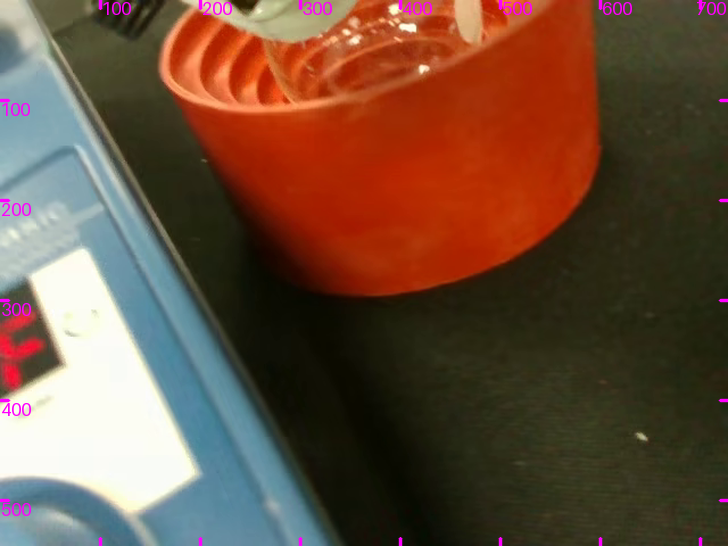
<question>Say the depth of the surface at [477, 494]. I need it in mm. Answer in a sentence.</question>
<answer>From the viewpoint of this photo, the surface at [477, 494] is 112 mm away.</answer>
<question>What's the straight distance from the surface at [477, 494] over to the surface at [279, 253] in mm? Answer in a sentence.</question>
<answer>The direct distance between the surface at [477, 494] and the surface at [279, 253] works out to 69 mm.</answer>
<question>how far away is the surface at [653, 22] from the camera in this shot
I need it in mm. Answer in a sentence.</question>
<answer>The surface at [653, 22] has a depth from the camera of 202 mm.</answer>
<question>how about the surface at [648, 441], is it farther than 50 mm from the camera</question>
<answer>yes</answer>
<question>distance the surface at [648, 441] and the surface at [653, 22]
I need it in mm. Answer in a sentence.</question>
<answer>The distance of the surface at [648, 441] from the surface at [653, 22] is about 140 mm.</answer>
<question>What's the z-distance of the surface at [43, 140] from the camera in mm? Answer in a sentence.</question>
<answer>Measured from the camera, the surface at [43, 140] is 112 mm away.</answer>
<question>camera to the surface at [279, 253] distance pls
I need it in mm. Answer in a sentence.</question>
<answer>Seen from the camera, the surface at [279, 253] lies at a depth of 154 mm.</answer>
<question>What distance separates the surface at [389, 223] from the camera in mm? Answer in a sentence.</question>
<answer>Judging by eye, the surface at [389, 223] is 136 mm from the camera.</answer>
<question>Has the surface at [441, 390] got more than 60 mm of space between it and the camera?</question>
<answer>yes</answer>
